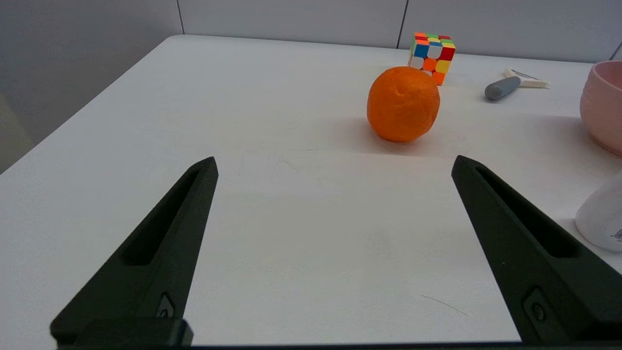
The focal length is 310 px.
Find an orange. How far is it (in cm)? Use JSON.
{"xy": [405, 97], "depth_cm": 30.3}
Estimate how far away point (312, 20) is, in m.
0.56
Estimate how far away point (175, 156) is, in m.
0.31
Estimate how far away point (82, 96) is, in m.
0.68
